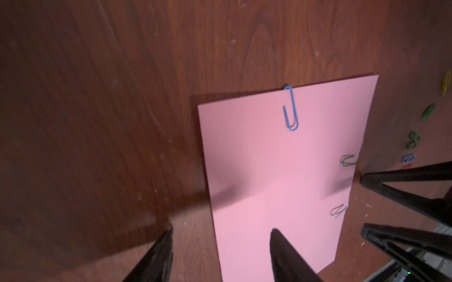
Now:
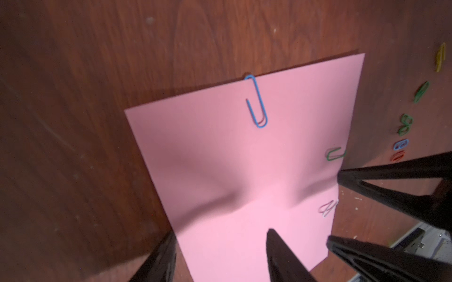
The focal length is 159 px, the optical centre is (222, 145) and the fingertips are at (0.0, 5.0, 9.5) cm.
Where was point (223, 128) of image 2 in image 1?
[263, 128]
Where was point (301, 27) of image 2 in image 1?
[336, 52]
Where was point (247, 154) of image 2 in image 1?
[278, 152]
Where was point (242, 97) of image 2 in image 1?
[280, 104]
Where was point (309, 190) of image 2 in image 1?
[324, 192]
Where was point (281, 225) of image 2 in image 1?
[295, 224]
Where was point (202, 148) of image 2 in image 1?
[247, 142]
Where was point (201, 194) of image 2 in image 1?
[240, 181]
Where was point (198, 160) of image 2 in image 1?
[242, 152]
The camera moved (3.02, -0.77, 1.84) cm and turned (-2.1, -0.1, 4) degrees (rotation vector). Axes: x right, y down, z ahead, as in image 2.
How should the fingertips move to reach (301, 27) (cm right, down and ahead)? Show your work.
In image 1: (336, 52)
Lens distortion: small
Corrected for the turn = (336, 52) rotated by (2.1, 0.1, -4) degrees = (332, 36)
Shift in x = 332 - 301 = 31 px
Pixels from centre = 332 - 222 = 110 px
Depth = (focal length * move right - pixels from centre * move ahead) / shift = (159 * 3.02 - 110 * 1.84) / 31 = (480.18 - 202.4) / 31 = 277.78 / 31 = 9.0 cm
Right of the camera: about 4.5 cm
Down from the camera: about -6.3 cm
From the fingertips = (right, down, depth) - fingertips = (4.5, -6.3, 9.0) - (0.0, 5.0, 9.5) = (4.5, -11.3, -0.5) cm
Is that point where the fingertips would close? no
